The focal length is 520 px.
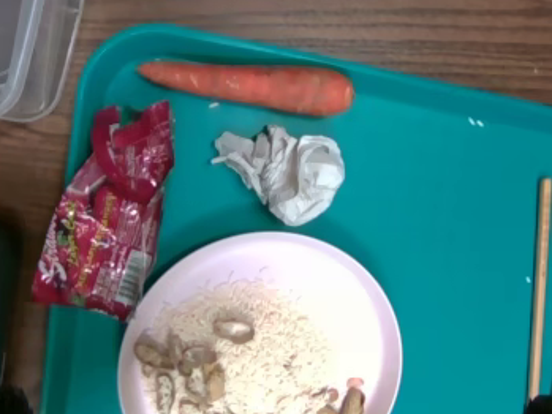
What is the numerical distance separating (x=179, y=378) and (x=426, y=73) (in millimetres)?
263

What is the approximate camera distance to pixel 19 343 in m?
0.320

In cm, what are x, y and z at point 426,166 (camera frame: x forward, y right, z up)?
(35.7, 10.4, 2.8)

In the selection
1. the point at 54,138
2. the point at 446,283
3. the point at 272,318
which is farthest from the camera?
the point at 446,283

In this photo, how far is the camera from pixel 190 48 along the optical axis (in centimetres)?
31.1

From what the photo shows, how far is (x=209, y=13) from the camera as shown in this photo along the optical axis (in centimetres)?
32.5

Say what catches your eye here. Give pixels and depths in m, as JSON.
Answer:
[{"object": "teal tray", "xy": [465, 185], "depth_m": 0.364}, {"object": "carrot", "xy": [244, 86], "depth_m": 0.308}, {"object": "tissue", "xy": [285, 169], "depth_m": 0.307}, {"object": "red wrapper", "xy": [102, 207], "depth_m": 0.300}]

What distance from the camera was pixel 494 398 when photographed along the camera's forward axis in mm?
383

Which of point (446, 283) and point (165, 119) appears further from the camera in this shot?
point (446, 283)

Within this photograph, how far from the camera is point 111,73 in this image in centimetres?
31.0

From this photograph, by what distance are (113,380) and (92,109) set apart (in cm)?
17.3

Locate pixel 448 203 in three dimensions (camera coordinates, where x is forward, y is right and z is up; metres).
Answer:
(0.362, 0.122, 0.003)

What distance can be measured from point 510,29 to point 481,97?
0.192 feet

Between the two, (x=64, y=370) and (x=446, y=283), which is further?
(x=446, y=283)

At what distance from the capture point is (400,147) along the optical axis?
0.353m

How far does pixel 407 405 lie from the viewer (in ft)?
1.216

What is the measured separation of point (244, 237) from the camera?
32.0 cm

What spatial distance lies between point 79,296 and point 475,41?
1.011 ft
